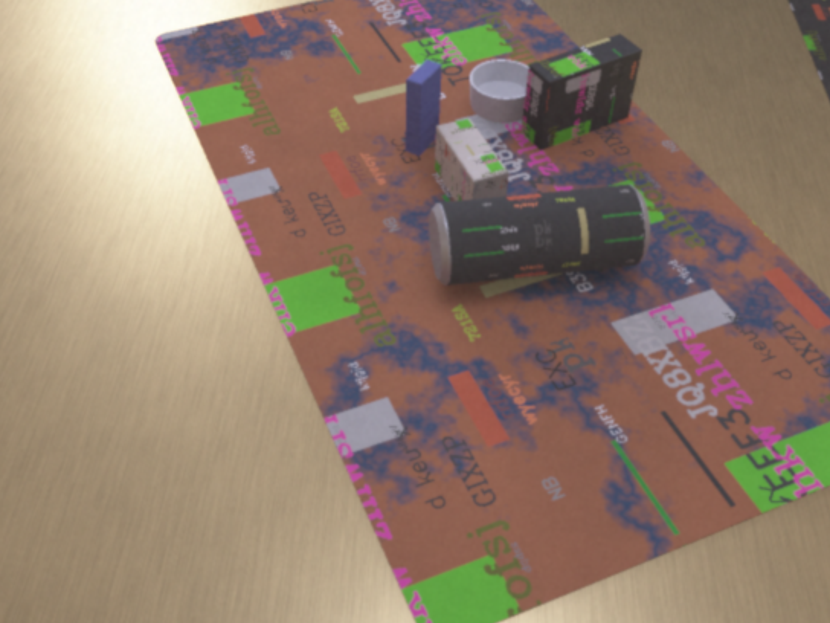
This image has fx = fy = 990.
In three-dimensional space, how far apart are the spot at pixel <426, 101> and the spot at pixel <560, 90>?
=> 9.6 centimeters
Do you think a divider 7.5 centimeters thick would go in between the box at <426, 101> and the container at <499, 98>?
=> No
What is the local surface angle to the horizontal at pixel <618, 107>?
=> 90°
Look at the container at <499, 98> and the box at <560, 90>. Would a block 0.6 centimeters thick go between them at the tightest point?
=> Yes
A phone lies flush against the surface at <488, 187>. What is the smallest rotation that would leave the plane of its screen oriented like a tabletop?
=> 90°
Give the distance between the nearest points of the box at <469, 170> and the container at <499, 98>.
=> 5.2 centimeters
